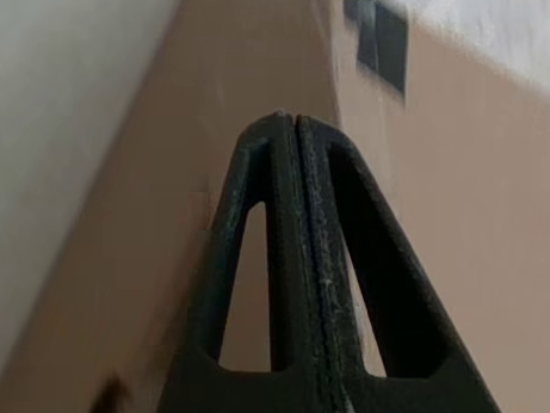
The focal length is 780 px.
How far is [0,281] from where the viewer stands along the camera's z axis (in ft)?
1.142

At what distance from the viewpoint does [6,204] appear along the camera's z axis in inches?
13.28

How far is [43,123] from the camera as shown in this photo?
33.1 cm

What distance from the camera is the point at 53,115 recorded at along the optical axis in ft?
1.086

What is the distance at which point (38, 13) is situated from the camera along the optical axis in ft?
1.026

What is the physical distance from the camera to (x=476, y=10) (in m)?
0.398

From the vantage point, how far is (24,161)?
0.333m

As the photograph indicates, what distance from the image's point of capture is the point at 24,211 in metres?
0.341
